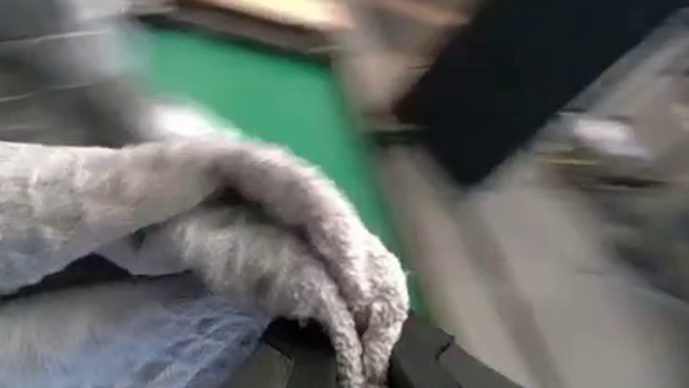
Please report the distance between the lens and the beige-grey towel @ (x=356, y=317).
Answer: 3.3in
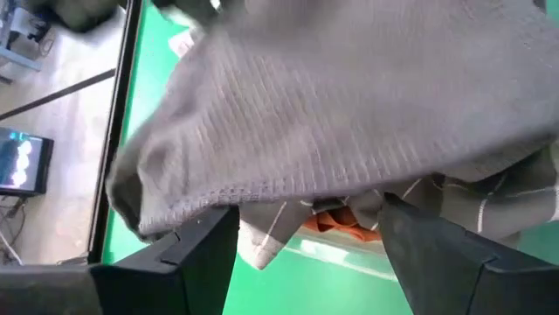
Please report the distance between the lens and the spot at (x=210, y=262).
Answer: 2.9in
